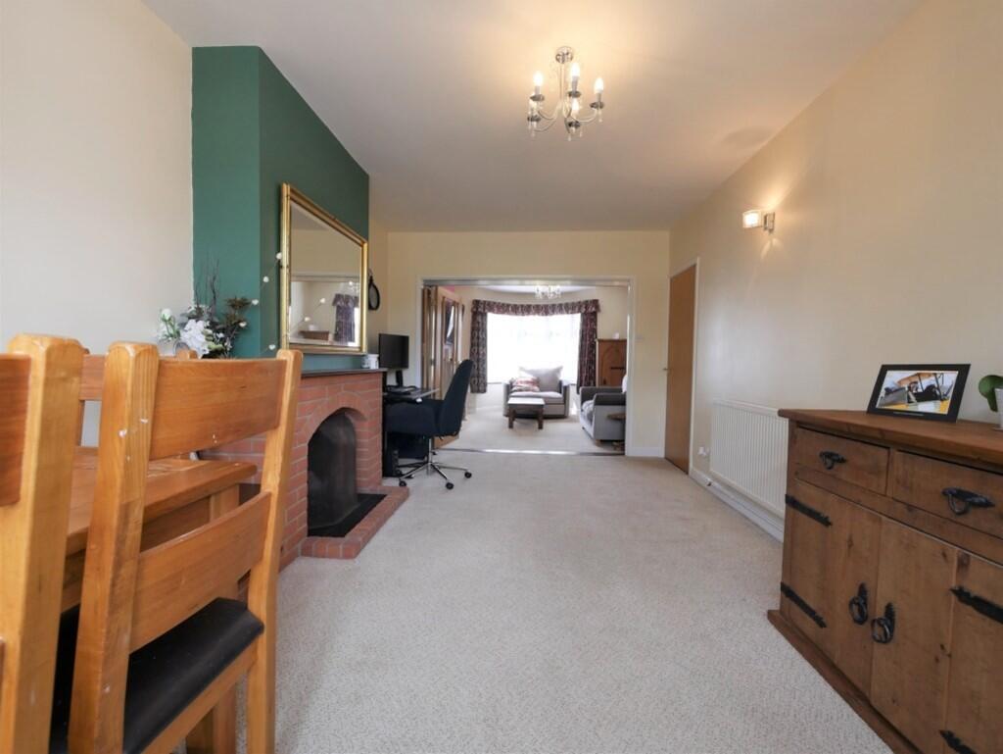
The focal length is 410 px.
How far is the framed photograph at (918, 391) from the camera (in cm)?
149.7
